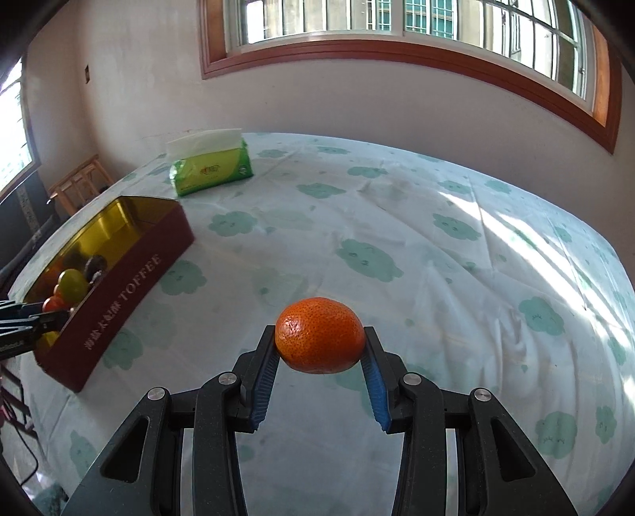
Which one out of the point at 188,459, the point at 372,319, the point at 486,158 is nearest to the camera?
the point at 188,459

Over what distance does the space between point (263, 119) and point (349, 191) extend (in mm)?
687

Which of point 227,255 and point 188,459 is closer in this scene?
point 188,459

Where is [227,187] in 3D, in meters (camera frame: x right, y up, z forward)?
(-0.144, 0.129, 0.351)

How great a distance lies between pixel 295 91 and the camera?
2.153ft

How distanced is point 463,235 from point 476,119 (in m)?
0.506

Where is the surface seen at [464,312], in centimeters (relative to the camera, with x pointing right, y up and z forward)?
(12.5, -3.7, 18.1)

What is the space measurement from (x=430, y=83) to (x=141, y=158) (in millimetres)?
1819

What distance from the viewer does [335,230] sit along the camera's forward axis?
0.858 ft

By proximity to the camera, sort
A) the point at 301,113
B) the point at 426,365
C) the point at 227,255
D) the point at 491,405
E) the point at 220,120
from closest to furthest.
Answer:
the point at 491,405 → the point at 426,365 → the point at 227,255 → the point at 301,113 → the point at 220,120

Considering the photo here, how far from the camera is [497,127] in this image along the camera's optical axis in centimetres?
45.5

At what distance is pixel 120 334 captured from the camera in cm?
16.9

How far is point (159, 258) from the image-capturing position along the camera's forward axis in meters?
0.213

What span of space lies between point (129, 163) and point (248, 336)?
2155 millimetres

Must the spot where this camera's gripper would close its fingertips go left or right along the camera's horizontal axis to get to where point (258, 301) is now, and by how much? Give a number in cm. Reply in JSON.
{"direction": "left", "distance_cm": 5.1}

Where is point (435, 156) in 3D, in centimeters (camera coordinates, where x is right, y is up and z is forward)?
(34.7, 33.6, 61.1)

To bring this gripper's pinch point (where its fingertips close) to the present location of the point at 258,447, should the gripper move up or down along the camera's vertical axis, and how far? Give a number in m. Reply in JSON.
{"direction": "down", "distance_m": 0.073}

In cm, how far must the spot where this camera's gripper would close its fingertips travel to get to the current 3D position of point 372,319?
6.8

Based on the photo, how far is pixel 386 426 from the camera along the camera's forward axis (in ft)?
0.212

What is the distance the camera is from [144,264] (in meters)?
0.195

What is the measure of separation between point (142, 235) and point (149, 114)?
4.816 ft

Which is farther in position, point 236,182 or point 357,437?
point 236,182

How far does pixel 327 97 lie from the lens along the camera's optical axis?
2.077ft

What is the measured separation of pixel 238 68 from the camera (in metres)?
0.644

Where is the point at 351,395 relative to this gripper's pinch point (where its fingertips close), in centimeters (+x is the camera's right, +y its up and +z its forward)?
(2.0, -4.6, 1.4)

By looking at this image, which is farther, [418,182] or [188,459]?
[418,182]

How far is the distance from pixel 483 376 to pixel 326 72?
2.684ft
